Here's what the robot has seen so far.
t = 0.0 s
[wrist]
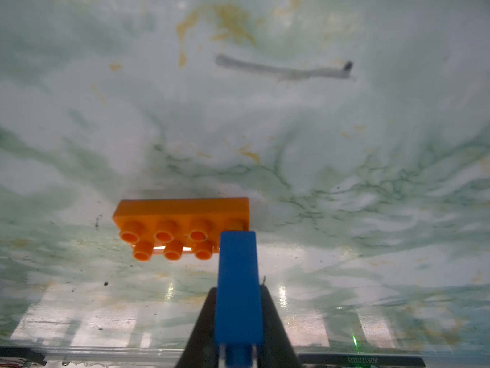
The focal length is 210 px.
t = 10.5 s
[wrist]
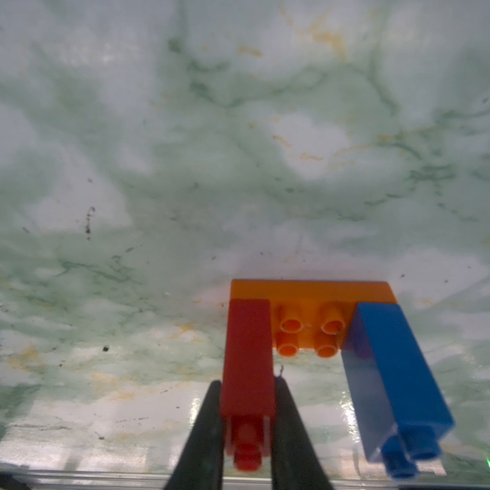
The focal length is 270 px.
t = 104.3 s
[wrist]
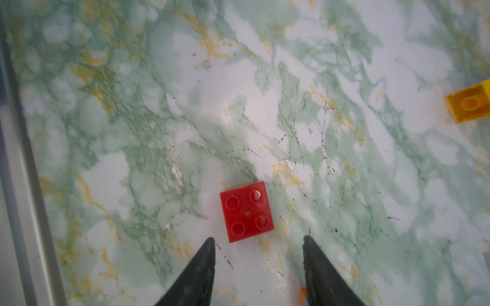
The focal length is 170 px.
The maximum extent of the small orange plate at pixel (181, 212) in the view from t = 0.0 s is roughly 2.3 inches.
